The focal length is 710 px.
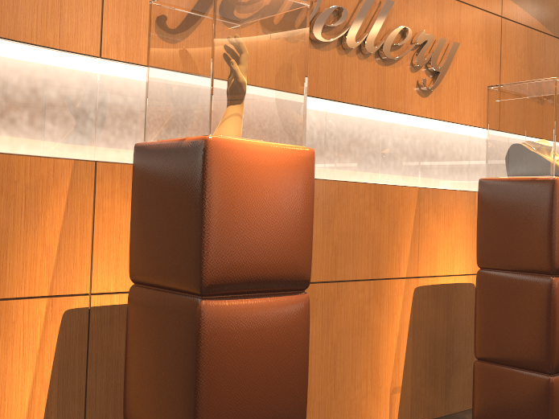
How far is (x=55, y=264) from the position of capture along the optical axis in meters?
2.68

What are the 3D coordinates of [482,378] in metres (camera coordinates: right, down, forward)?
(1.07, 0.89, 3.78)

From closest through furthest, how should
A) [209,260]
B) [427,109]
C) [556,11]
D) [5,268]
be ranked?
1. [209,260]
2. [5,268]
3. [427,109]
4. [556,11]

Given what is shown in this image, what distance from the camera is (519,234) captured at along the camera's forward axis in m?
3.63

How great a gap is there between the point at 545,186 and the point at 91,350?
2.28 m

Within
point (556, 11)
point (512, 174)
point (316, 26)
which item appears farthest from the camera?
point (556, 11)

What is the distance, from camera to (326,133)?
3584 mm

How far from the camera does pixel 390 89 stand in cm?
389

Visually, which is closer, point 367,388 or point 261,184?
point 261,184

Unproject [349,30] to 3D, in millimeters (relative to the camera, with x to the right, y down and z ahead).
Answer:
(357, -915, 3613)

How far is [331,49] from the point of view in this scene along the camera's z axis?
3.59 meters

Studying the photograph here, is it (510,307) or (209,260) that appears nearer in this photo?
(209,260)

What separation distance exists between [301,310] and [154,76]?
0.94 metres

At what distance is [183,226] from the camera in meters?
2.20

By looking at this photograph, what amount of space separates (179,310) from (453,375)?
2.57 m

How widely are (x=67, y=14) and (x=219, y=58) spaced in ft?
2.71

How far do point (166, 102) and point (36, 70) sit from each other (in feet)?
1.89

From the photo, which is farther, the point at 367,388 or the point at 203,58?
the point at 367,388

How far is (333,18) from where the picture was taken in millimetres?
3594

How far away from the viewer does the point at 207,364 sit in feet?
7.04

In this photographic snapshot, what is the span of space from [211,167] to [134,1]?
3.55ft

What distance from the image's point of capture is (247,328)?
2233 millimetres

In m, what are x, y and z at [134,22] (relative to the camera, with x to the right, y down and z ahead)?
(-0.58, -0.76, 2.87)
